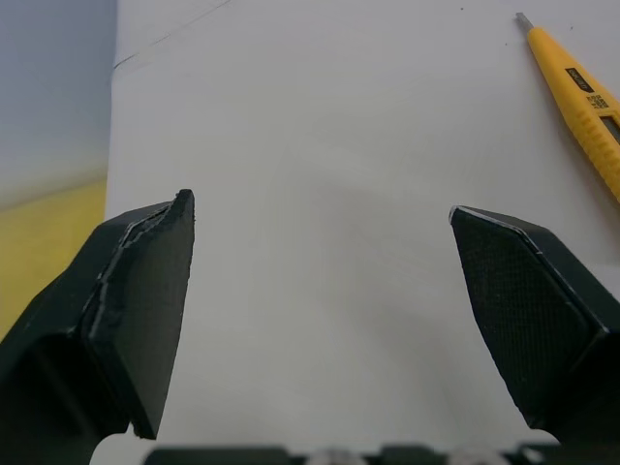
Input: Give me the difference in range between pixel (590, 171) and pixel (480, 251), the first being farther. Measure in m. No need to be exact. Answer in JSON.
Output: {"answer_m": 0.07}
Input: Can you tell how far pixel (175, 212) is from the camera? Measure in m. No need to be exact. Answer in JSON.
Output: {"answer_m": 0.08}
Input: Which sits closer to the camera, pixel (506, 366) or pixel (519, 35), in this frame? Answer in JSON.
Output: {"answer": "pixel (506, 366)"}
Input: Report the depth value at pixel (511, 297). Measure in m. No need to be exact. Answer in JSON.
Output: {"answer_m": 0.07}
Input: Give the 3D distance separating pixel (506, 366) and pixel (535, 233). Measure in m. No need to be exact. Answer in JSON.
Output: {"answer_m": 0.03}
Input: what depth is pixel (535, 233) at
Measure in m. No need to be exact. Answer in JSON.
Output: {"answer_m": 0.07}
